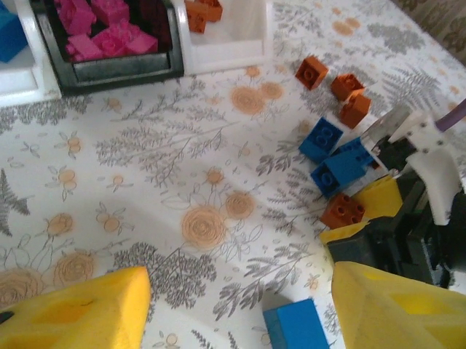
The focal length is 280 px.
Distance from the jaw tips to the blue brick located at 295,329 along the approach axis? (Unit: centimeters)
roughly 6.4 centimeters
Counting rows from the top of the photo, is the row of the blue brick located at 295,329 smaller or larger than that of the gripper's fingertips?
larger
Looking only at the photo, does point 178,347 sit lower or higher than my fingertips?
lower
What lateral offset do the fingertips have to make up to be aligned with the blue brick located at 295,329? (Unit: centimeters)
right 4.1 centimeters
